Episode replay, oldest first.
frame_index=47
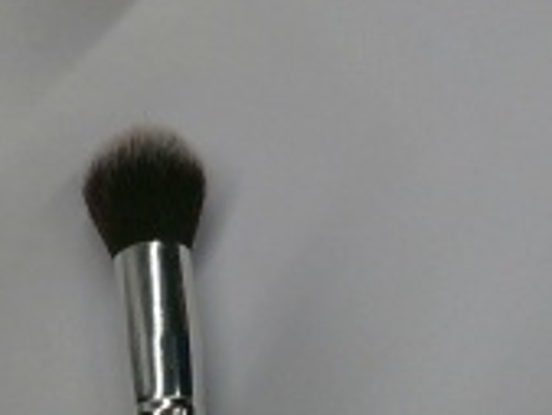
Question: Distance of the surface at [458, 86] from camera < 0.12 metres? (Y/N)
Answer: N

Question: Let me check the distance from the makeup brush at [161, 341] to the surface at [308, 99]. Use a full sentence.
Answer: The estimated distance from the surface at [308, 99] to the makeup brush at [161, 341] is 0.094 metres.

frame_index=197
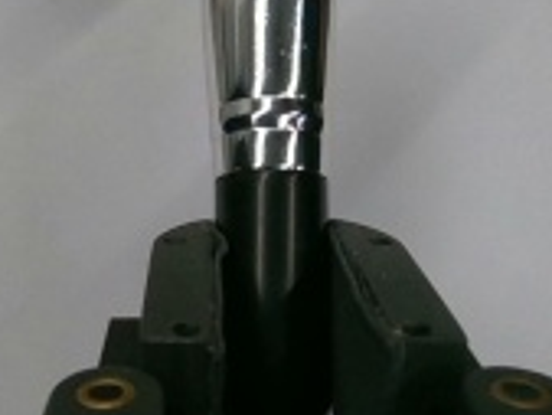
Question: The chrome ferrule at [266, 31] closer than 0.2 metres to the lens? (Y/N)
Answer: Y

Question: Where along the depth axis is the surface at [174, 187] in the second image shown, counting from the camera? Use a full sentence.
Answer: The depth of the surface at [174, 187] in the second image shown is 0.185 metres.

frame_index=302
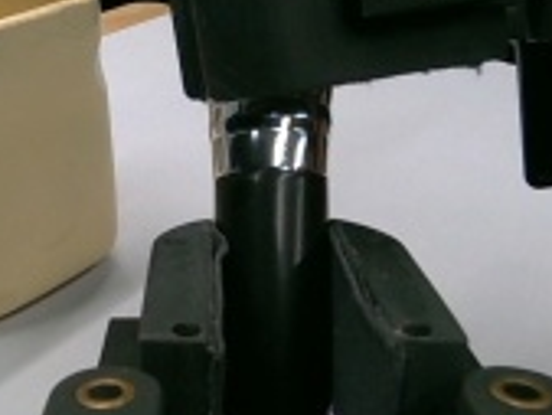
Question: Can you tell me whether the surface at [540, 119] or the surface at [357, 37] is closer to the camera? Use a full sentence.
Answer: The nearer to the camera, of the surface at [540, 119] and the surface at [357, 37], is the surface at [357, 37].

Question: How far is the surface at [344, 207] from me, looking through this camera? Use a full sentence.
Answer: The camera sees the surface at [344, 207] at a depth of 0.335 metres.

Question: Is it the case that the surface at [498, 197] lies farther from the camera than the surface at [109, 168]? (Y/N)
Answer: Y

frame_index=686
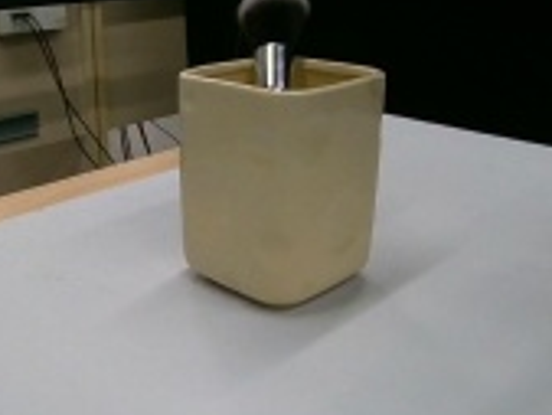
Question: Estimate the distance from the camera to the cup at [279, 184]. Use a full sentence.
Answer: Relative to the camera, the cup at [279, 184] sits at a depth of 0.324 metres.

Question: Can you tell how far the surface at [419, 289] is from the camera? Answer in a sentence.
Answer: The distance from the camera to the surface at [419, 289] comes out to 0.383 metres.

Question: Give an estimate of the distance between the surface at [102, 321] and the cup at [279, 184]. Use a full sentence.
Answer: The distance separating the surface at [102, 321] and the cup at [279, 184] is roughly 0.109 metres.

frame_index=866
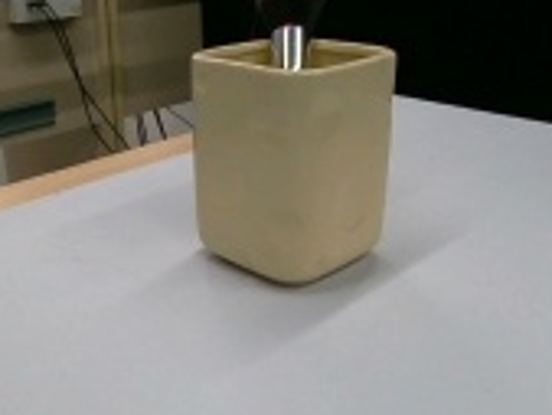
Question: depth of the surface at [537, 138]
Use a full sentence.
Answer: The surface at [537, 138] lies at roughly 0.607 metres from the camera.

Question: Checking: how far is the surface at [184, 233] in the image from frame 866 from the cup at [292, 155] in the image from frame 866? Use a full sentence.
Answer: The distance from the surface at [184, 233] in the image from frame 866 to the cup at [292, 155] in the image from frame 866 is 0.121 metres.

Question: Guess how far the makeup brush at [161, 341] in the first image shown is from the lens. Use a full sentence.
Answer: The makeup brush at [161, 341] in the first image shown is at a depth of 0.169 metres.

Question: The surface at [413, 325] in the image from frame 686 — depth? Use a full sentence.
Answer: The z-distance from the camera to the surface at [413, 325] in the image from frame 686 is 0.345 metres.

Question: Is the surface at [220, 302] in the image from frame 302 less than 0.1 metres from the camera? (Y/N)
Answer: Y

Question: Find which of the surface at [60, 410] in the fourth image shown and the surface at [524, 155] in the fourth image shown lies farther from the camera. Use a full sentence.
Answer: In terms of distance to the camera, between the surface at [60, 410] in the fourth image shown and the surface at [524, 155] in the fourth image shown the larger belongs to the surface at [524, 155] in the fourth image shown.

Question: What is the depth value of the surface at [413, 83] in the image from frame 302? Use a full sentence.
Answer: The estimated depth of the surface at [413, 83] in the image from frame 302 from the camera is 0.465 metres.

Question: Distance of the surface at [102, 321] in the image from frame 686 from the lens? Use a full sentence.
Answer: The surface at [102, 321] in the image from frame 686 is at a depth of 0.338 metres.

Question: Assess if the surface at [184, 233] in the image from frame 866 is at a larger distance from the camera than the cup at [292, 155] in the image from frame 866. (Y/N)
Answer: Y

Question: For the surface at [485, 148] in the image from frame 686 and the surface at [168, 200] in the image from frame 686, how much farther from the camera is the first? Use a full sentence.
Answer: How much farther the surface at [485, 148] in the image from frame 686 is than the surface at [168, 200] in the image from frame 686 from the camera: 0.136 metres.

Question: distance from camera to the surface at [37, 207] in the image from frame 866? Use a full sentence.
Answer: The camera is separated from the surface at [37, 207] in the image from frame 866 by 0.463 metres.

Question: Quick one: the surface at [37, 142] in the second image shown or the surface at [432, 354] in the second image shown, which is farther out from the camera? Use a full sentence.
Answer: Out of the surface at [432, 354] in the second image shown and the surface at [37, 142] in the second image shown, the one further from the camera is the surface at [37, 142] in the second image shown.

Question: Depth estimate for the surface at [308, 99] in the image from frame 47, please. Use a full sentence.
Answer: The depth of the surface at [308, 99] in the image from frame 47 is 0.225 metres.

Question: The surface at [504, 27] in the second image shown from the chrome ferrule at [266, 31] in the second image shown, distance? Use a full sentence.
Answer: The vector from the surface at [504, 27] in the second image shown to the chrome ferrule at [266, 31] in the second image shown has a length of 0.144 metres.

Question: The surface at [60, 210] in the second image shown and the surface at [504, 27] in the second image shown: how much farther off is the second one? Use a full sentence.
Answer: The distance from the camera to the surface at [504, 27] in the second image shown minus the distance to the surface at [60, 210] in the second image shown comes out to 0.036 metres.

